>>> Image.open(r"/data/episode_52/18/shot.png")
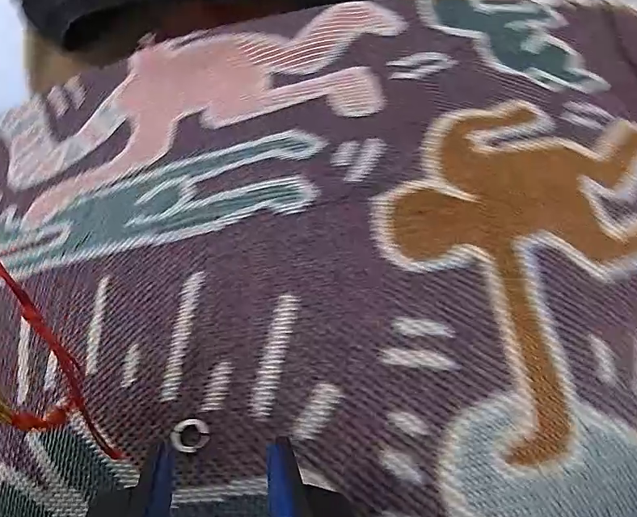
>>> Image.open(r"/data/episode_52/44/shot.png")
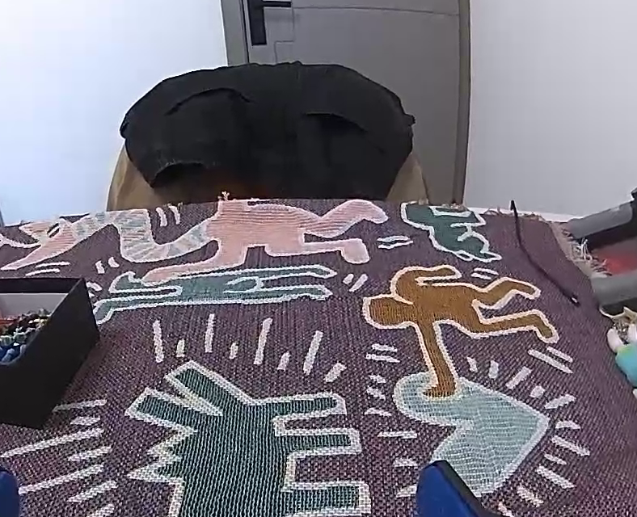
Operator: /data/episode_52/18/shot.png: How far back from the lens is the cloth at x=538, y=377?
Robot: approx. 161 mm
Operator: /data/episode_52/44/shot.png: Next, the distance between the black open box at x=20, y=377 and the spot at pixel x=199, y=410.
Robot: approx. 125 mm
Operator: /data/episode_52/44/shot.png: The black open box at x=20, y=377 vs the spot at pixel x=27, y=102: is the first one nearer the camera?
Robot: yes
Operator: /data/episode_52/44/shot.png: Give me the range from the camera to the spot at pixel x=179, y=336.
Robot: approx. 396 mm
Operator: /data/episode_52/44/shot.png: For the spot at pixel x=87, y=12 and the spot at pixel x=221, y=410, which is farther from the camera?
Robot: the spot at pixel x=87, y=12
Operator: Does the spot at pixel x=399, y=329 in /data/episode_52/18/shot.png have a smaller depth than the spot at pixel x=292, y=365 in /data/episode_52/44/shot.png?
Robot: yes
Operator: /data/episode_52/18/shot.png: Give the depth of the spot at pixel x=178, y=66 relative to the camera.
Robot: approx. 340 mm
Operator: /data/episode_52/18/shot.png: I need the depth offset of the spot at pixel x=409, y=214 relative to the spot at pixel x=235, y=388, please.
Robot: approx. 40 mm
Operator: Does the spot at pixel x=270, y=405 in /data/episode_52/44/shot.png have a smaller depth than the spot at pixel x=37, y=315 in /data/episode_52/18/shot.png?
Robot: no
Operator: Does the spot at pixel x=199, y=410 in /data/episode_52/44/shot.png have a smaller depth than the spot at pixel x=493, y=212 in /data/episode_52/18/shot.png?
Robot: no
